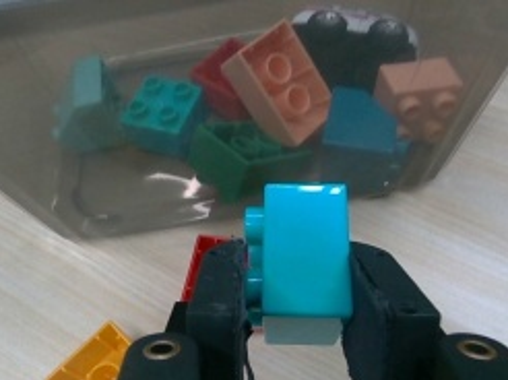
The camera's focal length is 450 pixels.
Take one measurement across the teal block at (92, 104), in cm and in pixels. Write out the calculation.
Actual span ≈ 1.7 cm
Opposite edges: (58, 104), (120, 104)
Span in the image = 120 − 58 = 62 px
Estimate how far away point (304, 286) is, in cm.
9.5
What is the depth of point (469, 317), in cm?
18.2
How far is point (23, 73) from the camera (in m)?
0.115
